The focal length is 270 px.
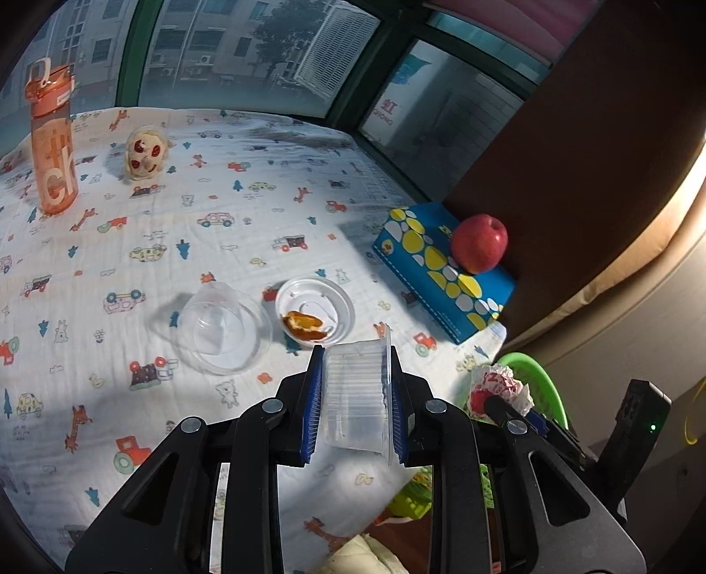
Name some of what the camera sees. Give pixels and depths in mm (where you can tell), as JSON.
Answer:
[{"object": "clear plastic tray", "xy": [355, 398]}, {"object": "clear cup", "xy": [221, 329]}, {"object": "orange bottle", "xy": [51, 141]}, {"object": "orange food scrap", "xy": [305, 325], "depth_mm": 278}, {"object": "ball", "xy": [499, 391], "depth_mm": 192}, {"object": "small plush toy", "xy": [146, 152], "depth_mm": 272}]

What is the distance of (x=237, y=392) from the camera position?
229 millimetres

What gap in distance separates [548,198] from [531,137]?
112 millimetres

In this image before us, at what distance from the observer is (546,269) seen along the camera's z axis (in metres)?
0.397

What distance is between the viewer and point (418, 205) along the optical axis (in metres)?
0.443

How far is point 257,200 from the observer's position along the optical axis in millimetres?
400

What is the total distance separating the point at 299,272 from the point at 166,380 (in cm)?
21.6

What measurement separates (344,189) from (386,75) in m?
0.446

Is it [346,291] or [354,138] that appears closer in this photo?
[346,291]

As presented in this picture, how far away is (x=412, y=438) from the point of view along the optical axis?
67 mm

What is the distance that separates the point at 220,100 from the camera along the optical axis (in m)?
0.479

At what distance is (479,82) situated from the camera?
85.8cm

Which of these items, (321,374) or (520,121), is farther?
(520,121)

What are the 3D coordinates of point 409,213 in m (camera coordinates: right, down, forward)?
(0.085, -0.112, 0.412)

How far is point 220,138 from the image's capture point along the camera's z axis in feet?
1.526

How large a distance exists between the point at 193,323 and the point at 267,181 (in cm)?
29.9

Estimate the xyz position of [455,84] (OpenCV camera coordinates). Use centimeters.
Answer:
(38.7, -77.6, 78.5)

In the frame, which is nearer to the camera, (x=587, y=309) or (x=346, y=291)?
(x=346, y=291)
